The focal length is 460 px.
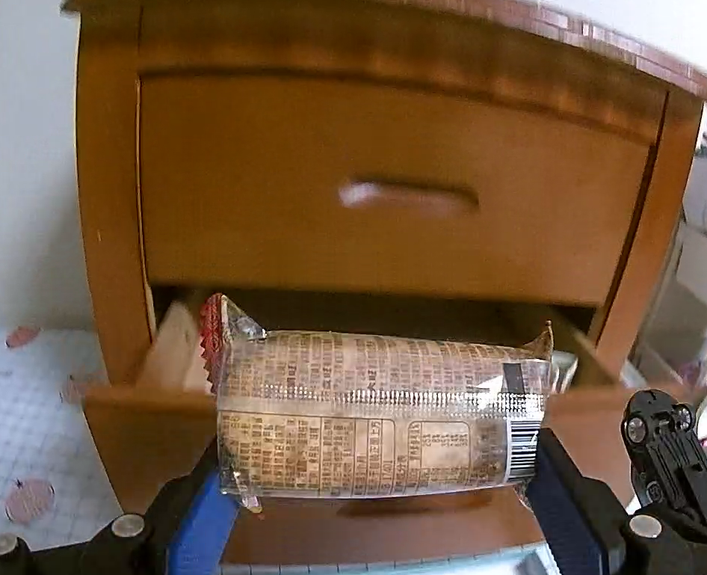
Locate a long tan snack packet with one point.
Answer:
[377, 422]

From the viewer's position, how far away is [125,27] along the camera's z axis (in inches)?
9.04

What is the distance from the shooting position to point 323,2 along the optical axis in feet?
0.799

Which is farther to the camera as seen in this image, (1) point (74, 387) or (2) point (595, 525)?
(1) point (74, 387)

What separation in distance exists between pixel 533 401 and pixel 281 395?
0.204 ft

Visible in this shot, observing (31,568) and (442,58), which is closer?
(31,568)

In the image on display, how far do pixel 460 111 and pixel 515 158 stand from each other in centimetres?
5.6

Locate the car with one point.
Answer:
(671,452)

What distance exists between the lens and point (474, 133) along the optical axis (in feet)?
0.990

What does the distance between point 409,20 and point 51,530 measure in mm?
594

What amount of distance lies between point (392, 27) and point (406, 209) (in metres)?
0.129

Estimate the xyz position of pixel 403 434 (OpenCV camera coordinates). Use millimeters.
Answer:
(11, 34, 103)

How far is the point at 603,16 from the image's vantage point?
0.570 meters

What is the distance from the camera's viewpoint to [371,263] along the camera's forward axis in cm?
33.9

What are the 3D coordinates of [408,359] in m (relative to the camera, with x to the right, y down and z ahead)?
(0.013, 0.017, 0.109)

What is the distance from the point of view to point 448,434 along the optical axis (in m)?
0.103

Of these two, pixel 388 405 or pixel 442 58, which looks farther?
pixel 442 58

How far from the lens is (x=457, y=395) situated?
0.106 m

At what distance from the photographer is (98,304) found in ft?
1.017
